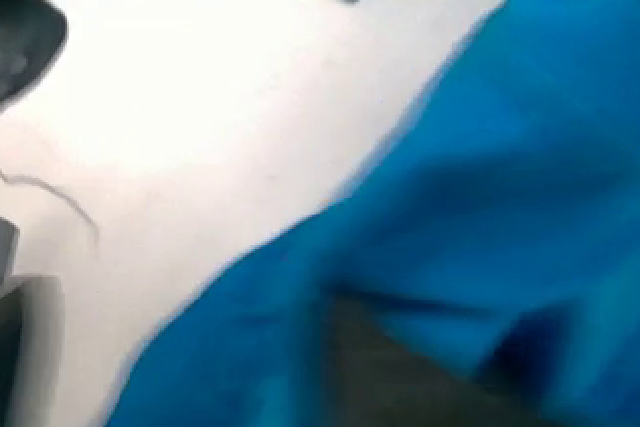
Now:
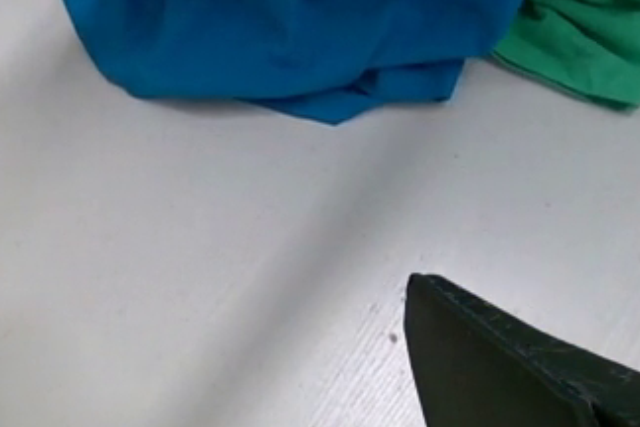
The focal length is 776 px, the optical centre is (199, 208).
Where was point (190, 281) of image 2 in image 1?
[351, 147]
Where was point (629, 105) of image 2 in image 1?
out of view
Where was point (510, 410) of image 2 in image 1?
on the gripper
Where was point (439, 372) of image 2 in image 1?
on the gripper
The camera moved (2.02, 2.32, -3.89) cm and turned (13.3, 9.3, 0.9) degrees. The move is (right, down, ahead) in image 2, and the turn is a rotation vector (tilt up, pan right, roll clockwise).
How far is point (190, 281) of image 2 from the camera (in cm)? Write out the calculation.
In image 1: (351, 147)
Lens distortion: small
Corrected for the turn = (351, 147) rotated by (-13.3, -9.3, -0.9) degrees = (224, 327)
Parallax in y = 327 - 281 = 46 px
Pixels from centre = 327 - 208 = 119 px
Depth = (focal length × move down - pixels from centre × move ahead) / parallax = (776 × 2.32 - 119 × (-3.89)) / 46 = (1800.32 - (-462.91)) / 46 = 2263.23 / 46 = 49.2 cm
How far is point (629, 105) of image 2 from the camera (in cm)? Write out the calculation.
In image 1: out of view, so can't triangulate
Depth ≈ 46.9 cm
